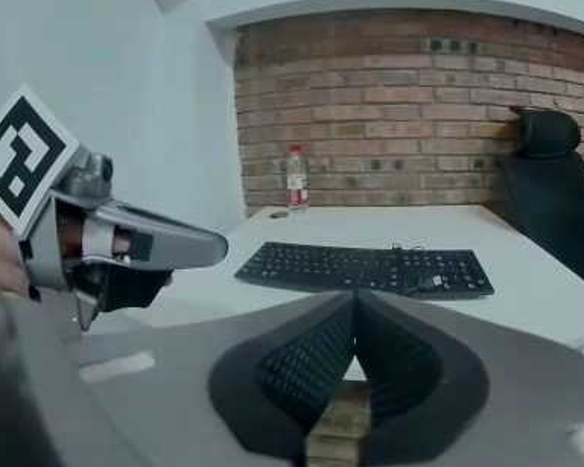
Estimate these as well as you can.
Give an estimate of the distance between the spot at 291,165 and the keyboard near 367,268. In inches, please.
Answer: Roughly 17.8 in.
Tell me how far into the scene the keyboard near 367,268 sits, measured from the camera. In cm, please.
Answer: Looks like 39.4 cm.
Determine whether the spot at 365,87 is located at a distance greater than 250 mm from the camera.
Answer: yes
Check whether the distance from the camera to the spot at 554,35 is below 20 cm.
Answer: no
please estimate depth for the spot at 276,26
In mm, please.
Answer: I'd say 626 mm.
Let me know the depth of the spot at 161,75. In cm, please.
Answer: It's about 60.6 cm away.
